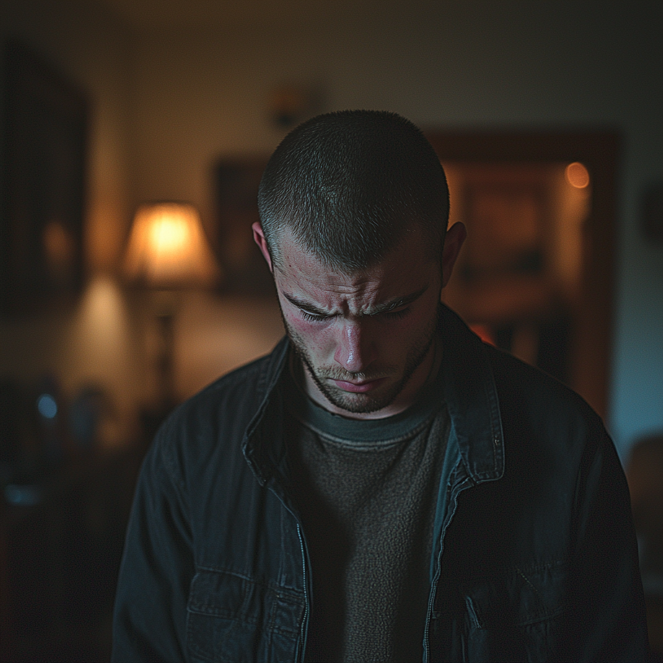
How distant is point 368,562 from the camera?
3.10ft

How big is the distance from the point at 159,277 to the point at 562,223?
4183mm

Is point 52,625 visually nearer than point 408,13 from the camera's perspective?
Yes

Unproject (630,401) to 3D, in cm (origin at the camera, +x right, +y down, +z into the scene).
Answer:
(151, 36, 321)

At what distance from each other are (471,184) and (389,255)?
5144 mm

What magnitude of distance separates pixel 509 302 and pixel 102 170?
3.83 meters

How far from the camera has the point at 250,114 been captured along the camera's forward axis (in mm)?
3305

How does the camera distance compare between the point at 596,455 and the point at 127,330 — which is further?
the point at 127,330

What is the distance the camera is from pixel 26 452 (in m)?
2.08

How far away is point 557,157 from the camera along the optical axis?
319cm

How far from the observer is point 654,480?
9.23 ft

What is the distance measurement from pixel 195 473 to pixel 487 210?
5141 mm

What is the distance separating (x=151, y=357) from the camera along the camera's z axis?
352 cm

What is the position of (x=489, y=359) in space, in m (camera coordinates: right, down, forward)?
(0.26, 0.05, 1.03)

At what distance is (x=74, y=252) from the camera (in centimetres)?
264

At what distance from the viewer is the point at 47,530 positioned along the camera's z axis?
76.4 inches

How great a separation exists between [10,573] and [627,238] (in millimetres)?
2995

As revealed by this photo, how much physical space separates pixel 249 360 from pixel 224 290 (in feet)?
1.31

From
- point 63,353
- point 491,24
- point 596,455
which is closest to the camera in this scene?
point 596,455

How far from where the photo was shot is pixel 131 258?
290 centimetres

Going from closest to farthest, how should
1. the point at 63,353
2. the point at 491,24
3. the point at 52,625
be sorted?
the point at 52,625, the point at 63,353, the point at 491,24

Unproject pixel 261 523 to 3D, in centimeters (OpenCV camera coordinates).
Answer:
(-11, 30, 99)

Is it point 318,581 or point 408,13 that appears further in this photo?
point 408,13
